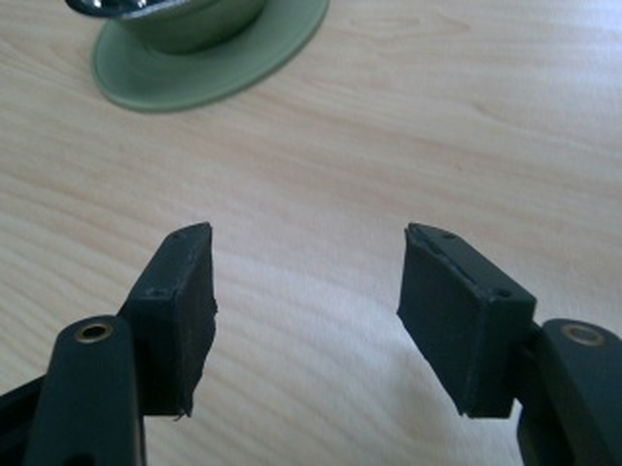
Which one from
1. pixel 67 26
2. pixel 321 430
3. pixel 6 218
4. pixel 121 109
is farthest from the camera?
pixel 67 26

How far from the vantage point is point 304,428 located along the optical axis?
13.6 centimetres

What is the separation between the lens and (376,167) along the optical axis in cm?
18.1

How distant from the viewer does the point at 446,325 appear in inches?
3.33

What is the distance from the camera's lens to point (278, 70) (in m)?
0.23

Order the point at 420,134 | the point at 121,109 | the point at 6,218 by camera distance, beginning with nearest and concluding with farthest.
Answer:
the point at 420,134
the point at 6,218
the point at 121,109

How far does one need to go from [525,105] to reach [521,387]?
0.474 feet

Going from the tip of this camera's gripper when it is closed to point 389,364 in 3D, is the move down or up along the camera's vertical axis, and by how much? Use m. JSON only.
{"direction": "down", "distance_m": 0.037}

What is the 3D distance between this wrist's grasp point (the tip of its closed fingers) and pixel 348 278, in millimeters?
50

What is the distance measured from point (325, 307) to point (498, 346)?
8.5 cm

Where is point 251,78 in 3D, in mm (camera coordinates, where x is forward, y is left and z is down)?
(222, 32, -82)

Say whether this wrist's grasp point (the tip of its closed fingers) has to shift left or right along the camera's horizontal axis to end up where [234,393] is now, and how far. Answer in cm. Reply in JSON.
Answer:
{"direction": "left", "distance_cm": 2.5}

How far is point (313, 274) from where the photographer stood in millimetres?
162

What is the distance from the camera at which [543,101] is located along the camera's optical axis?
182mm

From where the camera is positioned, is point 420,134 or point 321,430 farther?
point 420,134

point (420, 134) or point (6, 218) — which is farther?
point (6, 218)

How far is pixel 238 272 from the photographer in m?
0.17

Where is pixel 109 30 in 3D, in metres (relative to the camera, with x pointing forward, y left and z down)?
(0.278, 0.139, -0.140)

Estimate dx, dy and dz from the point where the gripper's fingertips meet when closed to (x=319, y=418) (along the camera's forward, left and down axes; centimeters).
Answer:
(2.4, -0.4, 5.3)

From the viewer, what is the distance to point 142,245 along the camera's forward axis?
0.606 ft

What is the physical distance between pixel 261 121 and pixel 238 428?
0.14 meters

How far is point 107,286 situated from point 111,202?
0.05 metres

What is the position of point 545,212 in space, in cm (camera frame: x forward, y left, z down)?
(15.8, -8.3, -0.7)

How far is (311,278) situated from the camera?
0.16 meters

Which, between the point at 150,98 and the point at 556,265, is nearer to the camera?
the point at 556,265

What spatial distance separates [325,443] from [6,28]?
39.8 cm

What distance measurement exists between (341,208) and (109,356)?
0.412 ft
